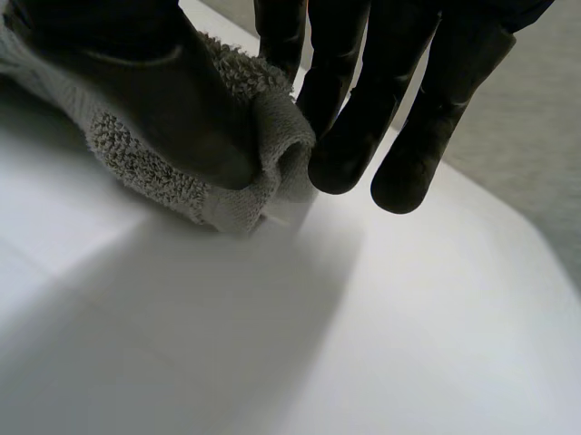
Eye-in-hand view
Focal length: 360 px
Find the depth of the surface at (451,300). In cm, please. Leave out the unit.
30.6

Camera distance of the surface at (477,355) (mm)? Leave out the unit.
276

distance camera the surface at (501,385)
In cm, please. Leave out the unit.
26.9

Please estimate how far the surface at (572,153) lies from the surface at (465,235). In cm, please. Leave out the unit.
25.5

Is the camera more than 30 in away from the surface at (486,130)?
No.

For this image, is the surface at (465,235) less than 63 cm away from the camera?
Yes.

